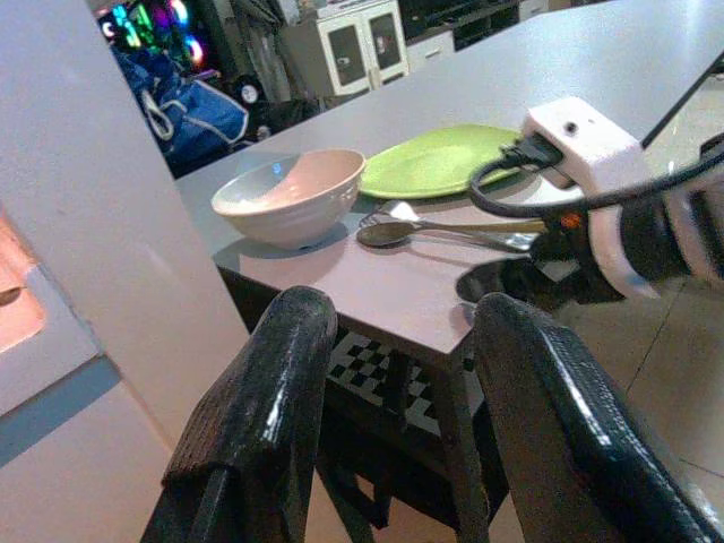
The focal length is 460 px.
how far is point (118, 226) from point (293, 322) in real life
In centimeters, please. 23.9 cm
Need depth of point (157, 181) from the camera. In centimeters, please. 28.0 cm
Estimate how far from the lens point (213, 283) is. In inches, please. 12.8 in
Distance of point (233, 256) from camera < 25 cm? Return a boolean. false
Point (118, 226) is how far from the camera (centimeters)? 27.1 cm
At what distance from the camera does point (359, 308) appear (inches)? 13.5 in
